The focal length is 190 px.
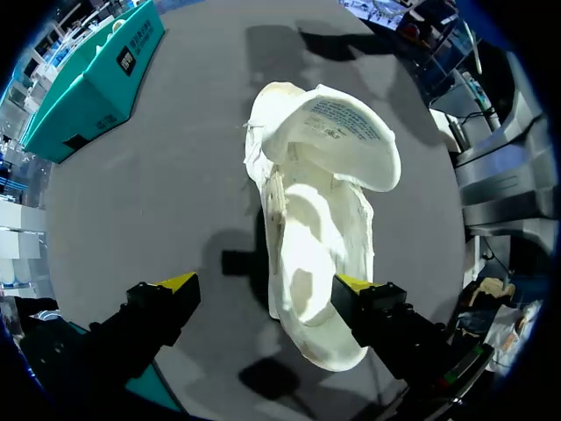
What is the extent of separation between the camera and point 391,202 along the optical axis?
0.222 m

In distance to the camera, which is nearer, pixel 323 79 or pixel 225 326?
pixel 225 326

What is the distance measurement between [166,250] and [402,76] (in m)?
0.563

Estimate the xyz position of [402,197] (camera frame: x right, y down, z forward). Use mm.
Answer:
(186, -18, 223)

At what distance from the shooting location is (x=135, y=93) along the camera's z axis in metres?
0.224

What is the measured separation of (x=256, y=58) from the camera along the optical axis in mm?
248

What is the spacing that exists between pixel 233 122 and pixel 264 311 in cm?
24.5

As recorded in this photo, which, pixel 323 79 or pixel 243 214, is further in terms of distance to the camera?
pixel 323 79

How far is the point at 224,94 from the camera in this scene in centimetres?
23.4

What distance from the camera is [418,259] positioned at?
0.212 metres

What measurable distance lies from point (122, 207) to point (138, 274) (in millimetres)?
100

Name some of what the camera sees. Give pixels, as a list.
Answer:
- lifted tongue [337, 132]
- shoe [307, 254]

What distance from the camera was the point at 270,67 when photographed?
245 mm

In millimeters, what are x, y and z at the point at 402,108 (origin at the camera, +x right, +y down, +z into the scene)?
(241, -191, 248)

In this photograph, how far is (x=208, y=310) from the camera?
193 mm

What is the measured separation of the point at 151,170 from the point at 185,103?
0.116 metres

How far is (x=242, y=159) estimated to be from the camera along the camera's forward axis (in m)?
0.221

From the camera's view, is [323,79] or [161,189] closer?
[161,189]
